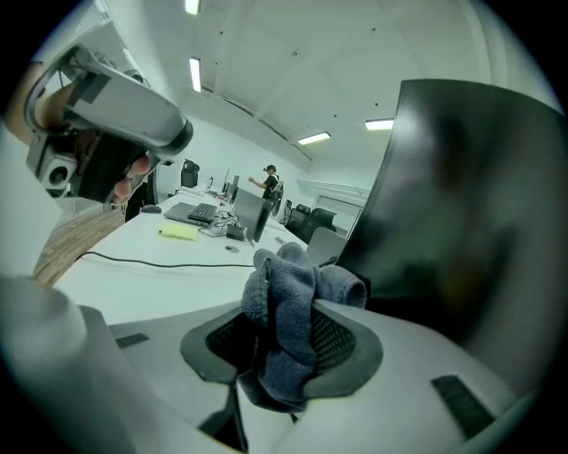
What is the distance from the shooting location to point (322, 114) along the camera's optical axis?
8.593 feet

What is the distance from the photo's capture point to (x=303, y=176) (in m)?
5.357

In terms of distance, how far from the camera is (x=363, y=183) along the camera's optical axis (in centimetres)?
317.2

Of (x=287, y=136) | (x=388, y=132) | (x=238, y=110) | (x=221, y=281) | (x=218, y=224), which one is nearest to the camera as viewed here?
(x=221, y=281)

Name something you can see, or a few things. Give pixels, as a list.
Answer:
- monitor (478, 205)
- cloth (285, 329)

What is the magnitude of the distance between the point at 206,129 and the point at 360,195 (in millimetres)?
4889

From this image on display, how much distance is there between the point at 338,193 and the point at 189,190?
3.917m

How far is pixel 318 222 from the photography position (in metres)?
1.577

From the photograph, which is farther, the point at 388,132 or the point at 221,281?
the point at 388,132

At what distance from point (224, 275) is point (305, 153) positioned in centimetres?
572.7

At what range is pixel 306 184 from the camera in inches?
199.11

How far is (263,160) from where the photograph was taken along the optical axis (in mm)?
4350

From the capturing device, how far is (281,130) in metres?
4.098

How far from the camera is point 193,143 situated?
315.2 cm

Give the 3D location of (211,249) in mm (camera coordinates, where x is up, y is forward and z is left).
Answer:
(-78, 514, 297)

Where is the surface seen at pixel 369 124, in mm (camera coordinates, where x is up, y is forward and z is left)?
(1764, 1644, -1428)

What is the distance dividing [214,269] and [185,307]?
0.178 m

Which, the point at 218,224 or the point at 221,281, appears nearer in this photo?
the point at 221,281
